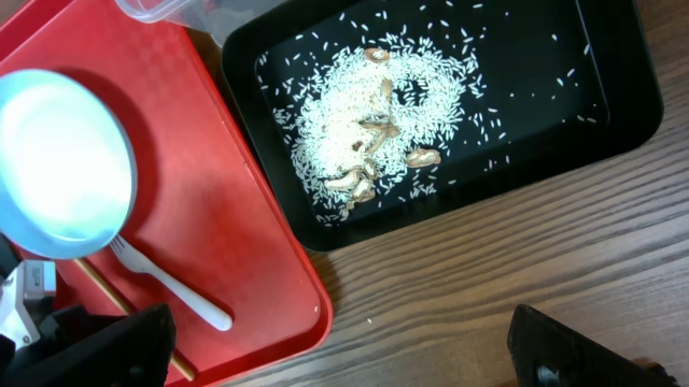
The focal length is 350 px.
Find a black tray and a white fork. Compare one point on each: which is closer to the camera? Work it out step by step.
Black tray: at (551, 146), depth ≈ 27.3 cm
White fork: at (135, 261), depth ≈ 36.3 cm
Depths: 27.3 < 36.3
Closer: black tray
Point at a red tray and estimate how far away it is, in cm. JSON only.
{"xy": [207, 226], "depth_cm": 34.4}
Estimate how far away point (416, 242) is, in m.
0.311
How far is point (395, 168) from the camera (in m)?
0.297
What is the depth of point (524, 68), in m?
0.266
